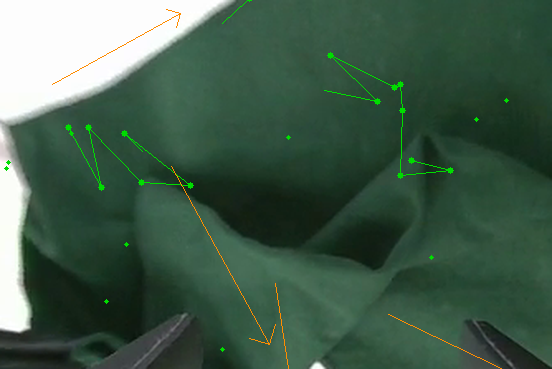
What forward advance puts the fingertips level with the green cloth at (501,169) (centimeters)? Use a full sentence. The axial distance from the jaws to the green cloth at (501,169) is 5.5 cm.
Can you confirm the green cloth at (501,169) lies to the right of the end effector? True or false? True
